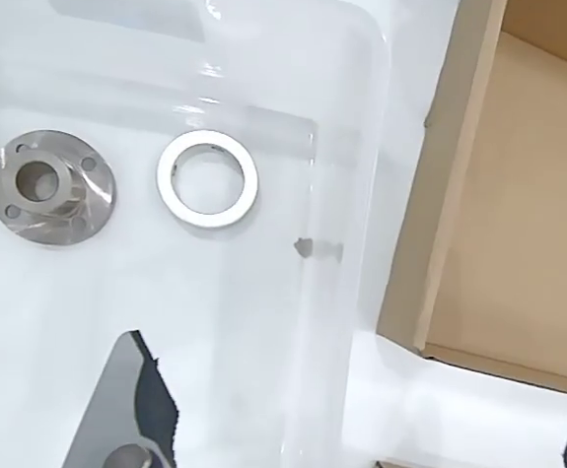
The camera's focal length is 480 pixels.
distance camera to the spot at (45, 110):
0.276 meters
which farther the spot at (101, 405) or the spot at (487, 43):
the spot at (487, 43)
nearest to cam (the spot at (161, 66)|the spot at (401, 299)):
the spot at (401, 299)
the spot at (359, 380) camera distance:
0.271 meters
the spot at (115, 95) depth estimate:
0.277 meters
